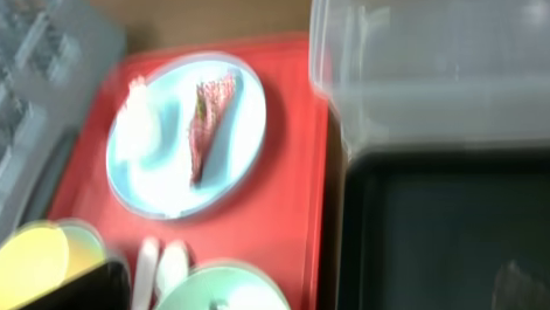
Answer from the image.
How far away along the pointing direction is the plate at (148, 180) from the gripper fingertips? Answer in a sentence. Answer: Along where the gripper points, the separation between its tips and the plate at (148, 180) is 0.268 metres.
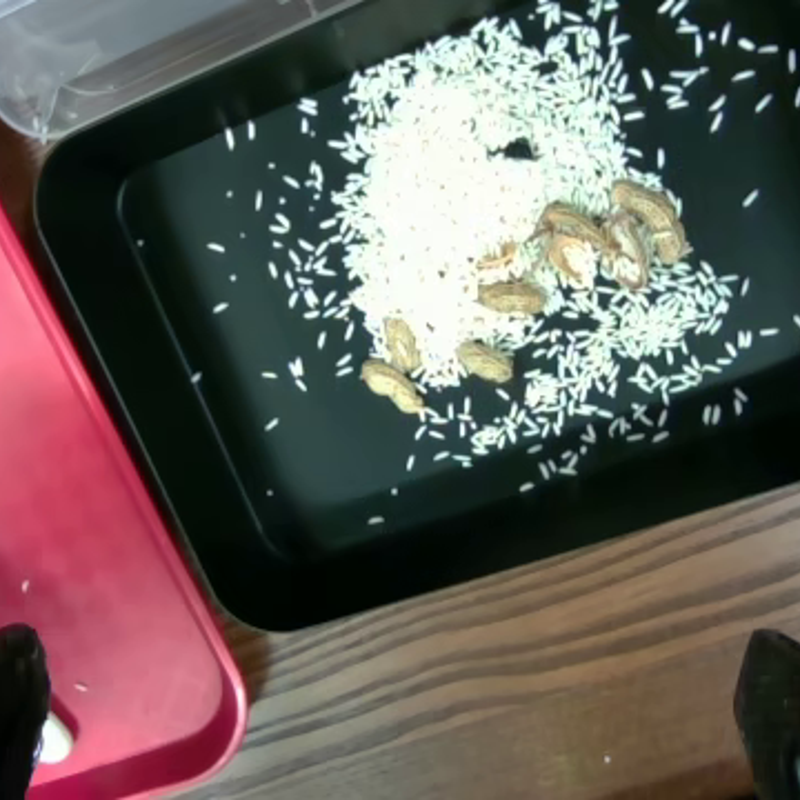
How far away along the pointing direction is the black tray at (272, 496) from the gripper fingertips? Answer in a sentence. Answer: Along where the gripper points, the separation between its tips and the black tray at (272, 496) is 0.177 metres.
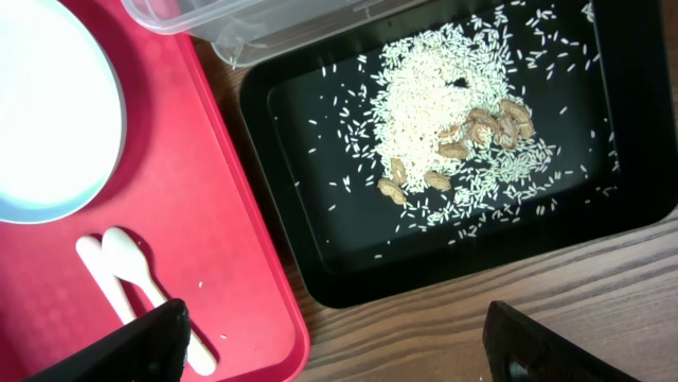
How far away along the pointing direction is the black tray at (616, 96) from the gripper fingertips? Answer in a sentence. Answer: Along where the gripper points, the separation between its tips and the black tray at (616, 96) is 0.184 metres.
